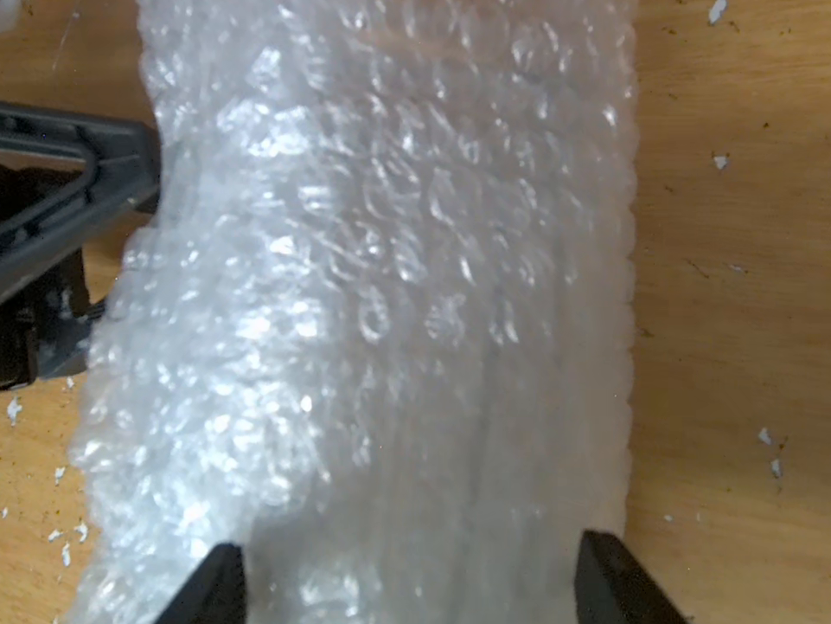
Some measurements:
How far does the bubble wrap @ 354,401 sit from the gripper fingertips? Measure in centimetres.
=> 2.7 cm
